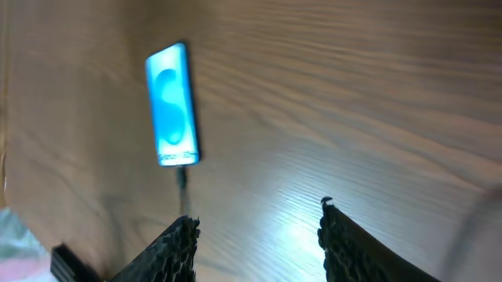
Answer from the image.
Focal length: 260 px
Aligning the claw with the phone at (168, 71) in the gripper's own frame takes 10.7 cm to the left and 1.4 cm up.
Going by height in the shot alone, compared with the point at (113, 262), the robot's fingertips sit higher.
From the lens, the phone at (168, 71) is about 33.3 cm away.
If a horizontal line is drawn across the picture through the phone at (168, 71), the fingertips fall below it.
